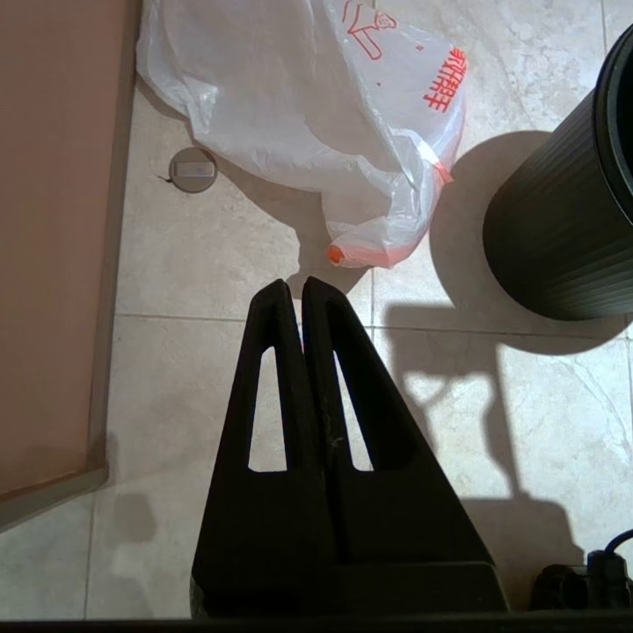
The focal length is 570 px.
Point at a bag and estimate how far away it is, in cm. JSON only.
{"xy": [313, 86], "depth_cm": 55.2}
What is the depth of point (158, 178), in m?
0.701
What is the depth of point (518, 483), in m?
0.631
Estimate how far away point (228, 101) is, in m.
0.689
